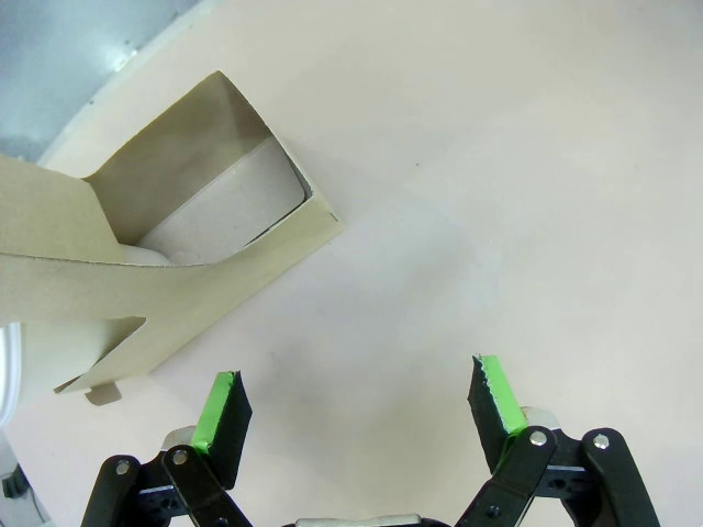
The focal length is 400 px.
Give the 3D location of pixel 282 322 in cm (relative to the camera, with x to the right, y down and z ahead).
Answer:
(-4.3, 3.3, 24.6)

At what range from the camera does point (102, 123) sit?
0.931 ft

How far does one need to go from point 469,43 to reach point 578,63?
8.4cm

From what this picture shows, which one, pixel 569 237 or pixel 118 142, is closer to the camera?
pixel 569 237

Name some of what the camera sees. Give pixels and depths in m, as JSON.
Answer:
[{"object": "carrier", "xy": [199, 220], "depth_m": 0.260}]

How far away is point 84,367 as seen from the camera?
166 millimetres

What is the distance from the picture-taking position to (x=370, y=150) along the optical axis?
24.8 cm

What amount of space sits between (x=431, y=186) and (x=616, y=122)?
0.150 m

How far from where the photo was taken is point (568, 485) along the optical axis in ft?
0.278

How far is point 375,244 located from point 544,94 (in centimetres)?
15.9

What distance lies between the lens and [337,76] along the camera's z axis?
0.839 feet

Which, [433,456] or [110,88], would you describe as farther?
[110,88]

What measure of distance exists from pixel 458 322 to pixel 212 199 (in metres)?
0.181

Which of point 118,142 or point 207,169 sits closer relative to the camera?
point 207,169

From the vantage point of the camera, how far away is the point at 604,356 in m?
0.216

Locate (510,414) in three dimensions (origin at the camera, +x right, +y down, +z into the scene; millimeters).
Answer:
(46, 42, 104)

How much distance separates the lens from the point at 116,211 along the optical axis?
0.212 metres

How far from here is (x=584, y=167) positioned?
227mm
